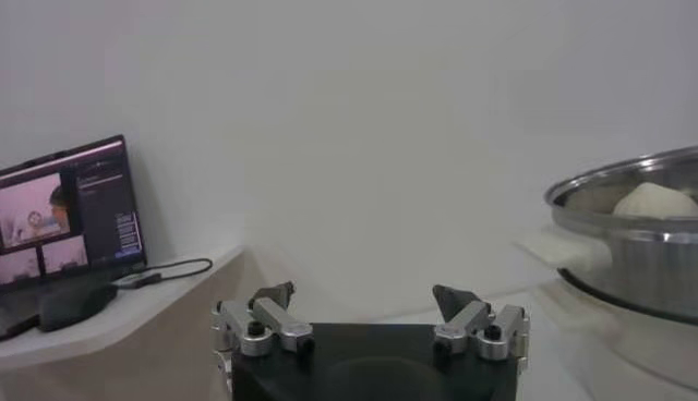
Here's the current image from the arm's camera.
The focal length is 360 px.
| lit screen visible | yep |
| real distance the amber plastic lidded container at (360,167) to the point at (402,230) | not in the image |
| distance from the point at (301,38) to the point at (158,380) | 74.8 cm |
